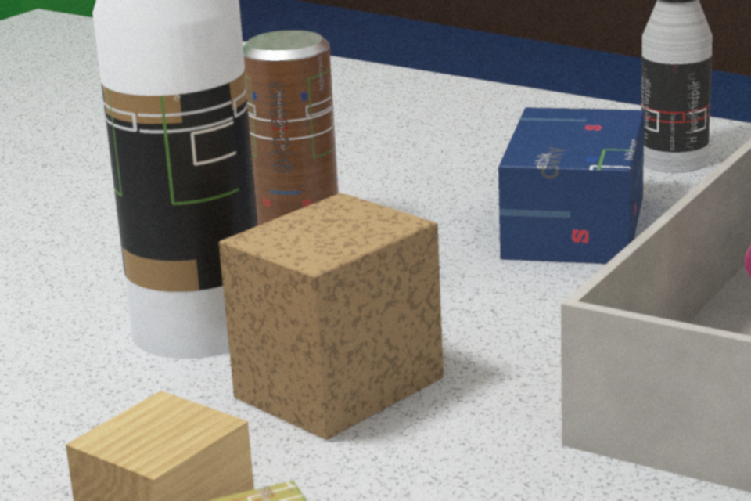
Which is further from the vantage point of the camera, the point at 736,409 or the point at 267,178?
the point at 267,178

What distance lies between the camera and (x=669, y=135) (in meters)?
1.105

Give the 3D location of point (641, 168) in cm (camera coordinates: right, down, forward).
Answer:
(17.0, -5.2, 104.5)

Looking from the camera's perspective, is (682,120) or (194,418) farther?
(682,120)

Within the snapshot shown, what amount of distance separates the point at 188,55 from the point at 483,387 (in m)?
0.226

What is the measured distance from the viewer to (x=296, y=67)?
0.956 metres

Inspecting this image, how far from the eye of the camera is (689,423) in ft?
2.434

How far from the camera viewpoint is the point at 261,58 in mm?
956

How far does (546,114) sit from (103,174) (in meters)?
0.328

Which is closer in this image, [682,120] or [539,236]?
[539,236]

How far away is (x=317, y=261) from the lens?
2.566 feet

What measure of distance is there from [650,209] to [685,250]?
0.188 meters

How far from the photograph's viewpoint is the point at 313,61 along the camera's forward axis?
0.960 m

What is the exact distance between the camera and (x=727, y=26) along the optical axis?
357.7cm

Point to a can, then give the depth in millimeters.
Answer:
(290,121), 968 millimeters

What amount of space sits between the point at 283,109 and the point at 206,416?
11.10 inches

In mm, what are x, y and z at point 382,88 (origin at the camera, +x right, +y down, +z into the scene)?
(6, -132, 1327)

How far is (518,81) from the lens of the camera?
362.9cm
